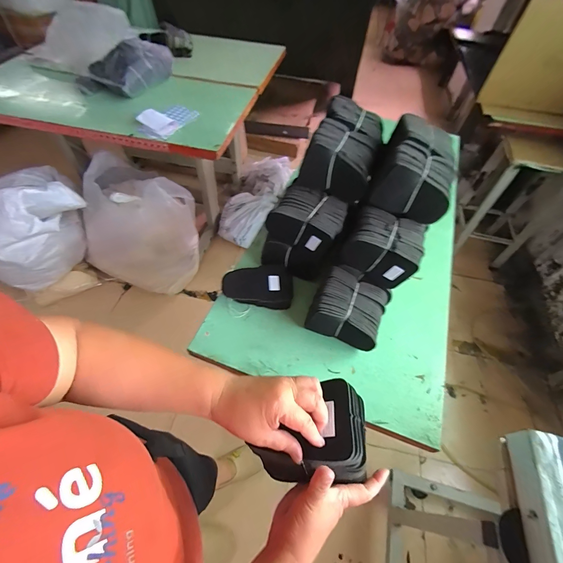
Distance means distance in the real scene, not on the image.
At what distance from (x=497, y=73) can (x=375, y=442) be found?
63.37 inches

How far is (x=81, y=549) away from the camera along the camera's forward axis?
0.611 feet

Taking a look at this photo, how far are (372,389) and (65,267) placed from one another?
1.458 meters

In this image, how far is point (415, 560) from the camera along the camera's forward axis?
995 mm

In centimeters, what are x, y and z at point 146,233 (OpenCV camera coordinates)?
(-57.9, -20.6, 127.2)

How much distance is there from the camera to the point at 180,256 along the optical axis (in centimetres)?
141.2

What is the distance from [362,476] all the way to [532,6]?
156.4 cm

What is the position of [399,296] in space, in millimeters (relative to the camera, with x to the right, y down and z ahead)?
(289, 36, 730)

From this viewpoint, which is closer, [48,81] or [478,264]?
[48,81]

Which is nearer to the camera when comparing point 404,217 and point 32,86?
point 404,217

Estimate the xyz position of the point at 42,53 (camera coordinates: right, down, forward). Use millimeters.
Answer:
(-1075, -1025, 1335)

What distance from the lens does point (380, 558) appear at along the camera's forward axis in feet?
3.166

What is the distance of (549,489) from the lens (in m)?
0.397

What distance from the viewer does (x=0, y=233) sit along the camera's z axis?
1.132 meters

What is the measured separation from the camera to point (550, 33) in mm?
1079

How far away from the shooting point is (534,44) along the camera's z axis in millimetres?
1116

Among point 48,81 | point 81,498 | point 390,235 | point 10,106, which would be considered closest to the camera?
point 81,498

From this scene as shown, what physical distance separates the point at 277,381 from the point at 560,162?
1708 millimetres

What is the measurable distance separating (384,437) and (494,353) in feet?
2.466

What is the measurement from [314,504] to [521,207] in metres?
1.893

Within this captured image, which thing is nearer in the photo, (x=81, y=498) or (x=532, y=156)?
(x=81, y=498)

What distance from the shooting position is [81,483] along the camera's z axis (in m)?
0.205

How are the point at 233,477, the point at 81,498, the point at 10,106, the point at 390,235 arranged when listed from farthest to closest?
the point at 10,106 > the point at 233,477 > the point at 390,235 > the point at 81,498
